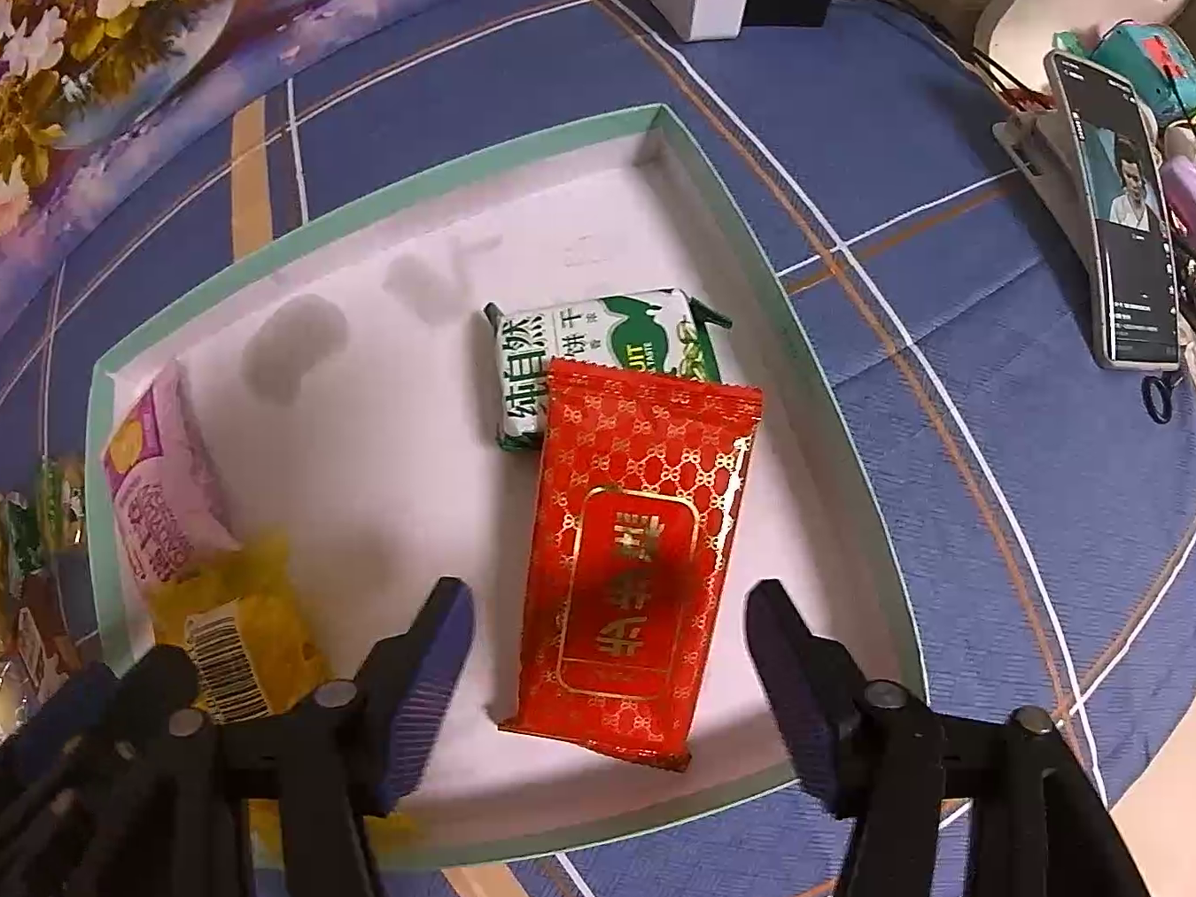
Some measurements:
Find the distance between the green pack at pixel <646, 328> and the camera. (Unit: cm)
Estimated at 16.0 cm.
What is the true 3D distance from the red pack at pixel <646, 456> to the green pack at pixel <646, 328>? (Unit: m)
approx 0.039 m
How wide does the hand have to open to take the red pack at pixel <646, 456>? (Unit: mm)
54 mm
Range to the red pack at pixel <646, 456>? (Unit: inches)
Somewhere near 5.8 in.
